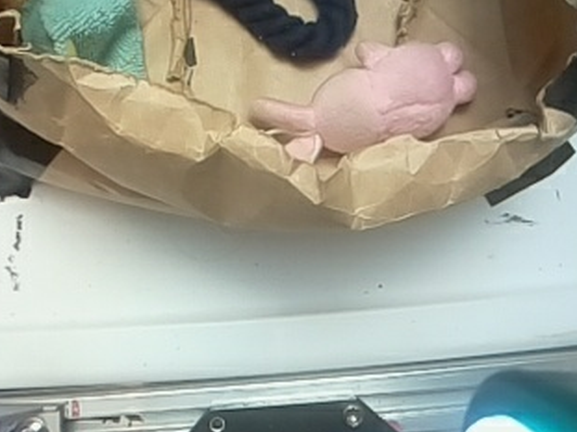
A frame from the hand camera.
> Estimate the distance between the camera and the spot at pixel (160, 214). Use cm. Reply in plain English.
28.2 centimeters or so.
> Taking 12 centimeters as the threshold, is the spot at pixel (396, 312) beyond it from the camera? True or false?
True.
> How far back from the lens is the spot at pixel (414, 408) (cm)? Reply in plain English.
That's 28.6 centimeters.
> Is the spot at pixel (253, 108) or the spot at pixel (533, 156) the nearer one? Reply in plain English.
The spot at pixel (533, 156), it seems.
> Can you tell me which is farther away, the spot at pixel (344, 260) or the spot at pixel (39, 117)? Reply in plain English.
The farther one is the spot at pixel (344, 260).
